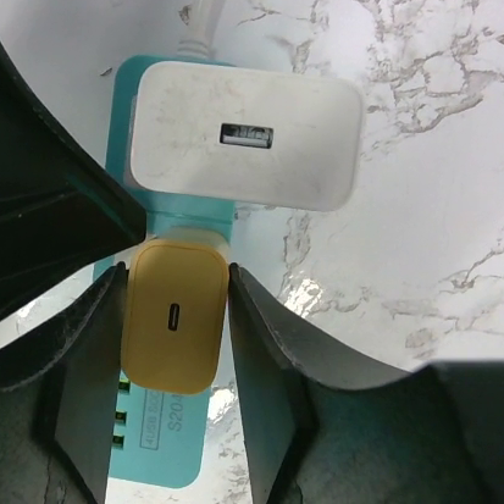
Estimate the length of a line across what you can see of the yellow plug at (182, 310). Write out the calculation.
Physical size ≈ 2.7 cm
Opposite edges: (127, 305), (224, 315)
Size in pixels = √((224 − 127)² + (315 − 305)²) = 98 px
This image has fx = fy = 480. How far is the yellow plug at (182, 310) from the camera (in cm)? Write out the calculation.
Distance = focal length × physical size / size in pixels = 480 × 2.7 / 98 = 13.2 cm
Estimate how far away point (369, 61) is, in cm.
19.2
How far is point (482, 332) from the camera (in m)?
0.194
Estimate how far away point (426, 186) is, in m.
0.193
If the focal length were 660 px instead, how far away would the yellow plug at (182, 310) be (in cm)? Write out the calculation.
Distance = focal length × physical size / size in pixels = 660 × 2.7 / 98 = 18.2 cm
